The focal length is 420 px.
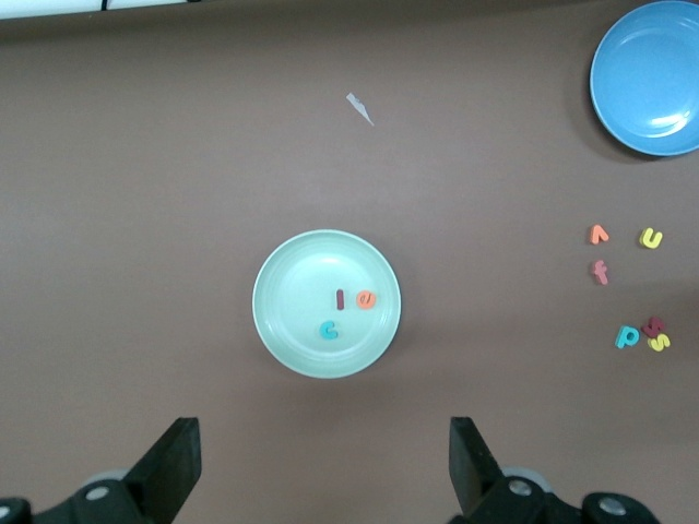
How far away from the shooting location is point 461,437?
0.133m

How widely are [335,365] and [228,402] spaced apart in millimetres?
163

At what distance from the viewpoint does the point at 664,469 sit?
588 millimetres

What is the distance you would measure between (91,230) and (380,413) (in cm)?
47.7

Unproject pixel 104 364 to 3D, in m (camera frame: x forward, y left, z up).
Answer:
(0.593, 0.351, -0.137)

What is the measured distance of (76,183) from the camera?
1.912 feet

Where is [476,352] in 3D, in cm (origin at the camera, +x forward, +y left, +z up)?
(58.5, -17.2, -11.8)

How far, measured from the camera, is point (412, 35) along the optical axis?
0.568 metres

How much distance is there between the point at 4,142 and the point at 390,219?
54.4 cm

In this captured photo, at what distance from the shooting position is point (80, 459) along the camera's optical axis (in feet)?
1.964

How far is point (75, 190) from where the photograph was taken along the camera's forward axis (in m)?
0.583

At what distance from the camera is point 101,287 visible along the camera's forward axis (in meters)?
0.589

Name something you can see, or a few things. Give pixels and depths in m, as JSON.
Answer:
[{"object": "green plate", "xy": [285, 326], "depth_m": 0.577}]

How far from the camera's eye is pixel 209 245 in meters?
0.584

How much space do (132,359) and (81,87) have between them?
38.3 centimetres
